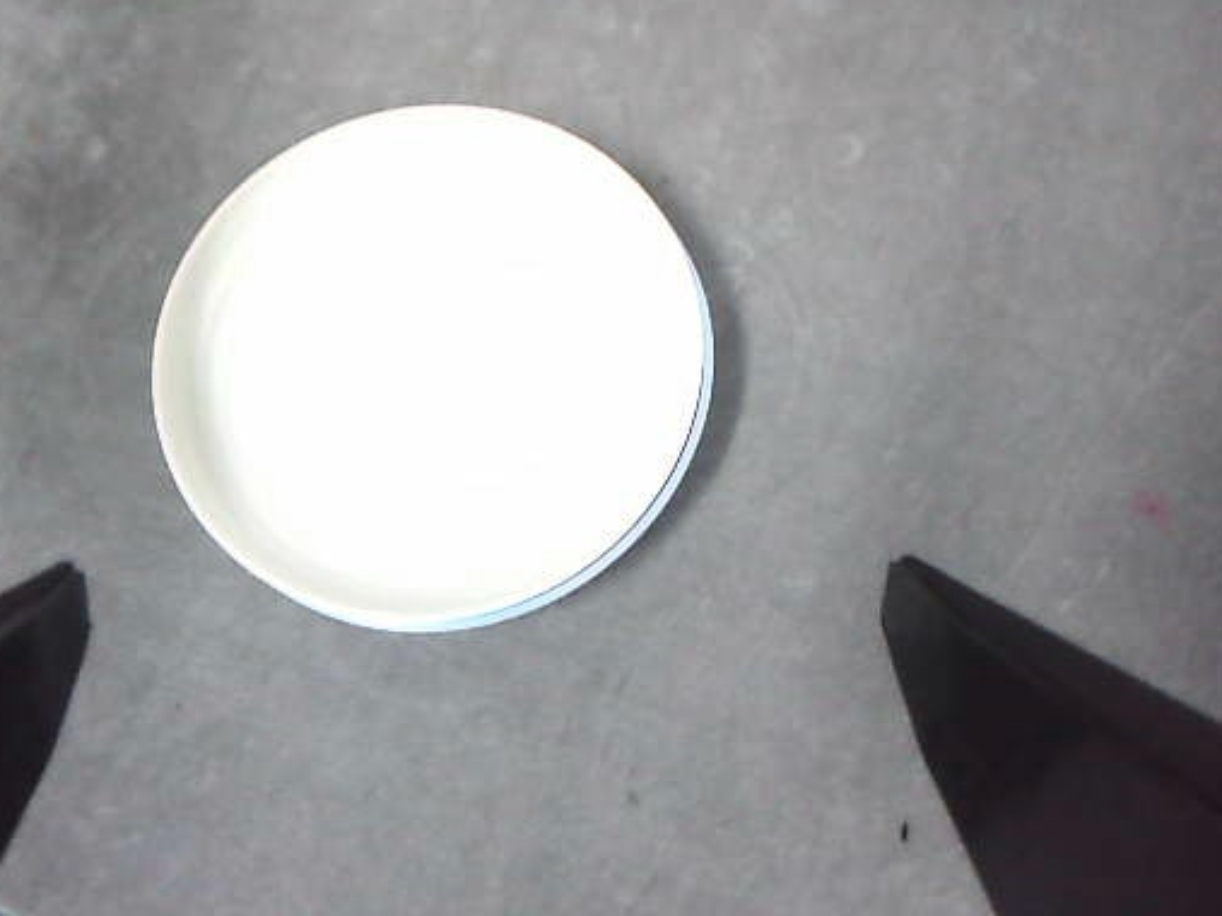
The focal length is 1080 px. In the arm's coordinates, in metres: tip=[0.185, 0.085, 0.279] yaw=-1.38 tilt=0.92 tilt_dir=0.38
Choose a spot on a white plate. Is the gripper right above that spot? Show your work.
White plate: at (435, 331)
Spot straight below the gripper: (681, 833)
Error right in the picture ≈ -0.078 m
Error up in the picture ≈ 0.179 m
Picture right, in the arm's axes = (cos(yaw), sin(yaw)) = (cos(-1.38), sin(-1.38)) = (0.190, -0.982)
Picture up, in the arm's axes = (-sin(yaw), cos(yaw)) = (0.982, 0.190)
Move = error right × picture right + error up × picture up = -0.078 × (0.190, -0.982) + 0.179 × (0.982, 0.190) = (0.161, 0.111) m
Goal = tip + move = (0.185, 0.085) + (0.161, 0.111) = (0.346, 0.196) m
Length of the move = √(0.161² + 0.111²) = 0.196 m
Lined up (within 0.02 m)? 0.196 ≥ 0.02, so no
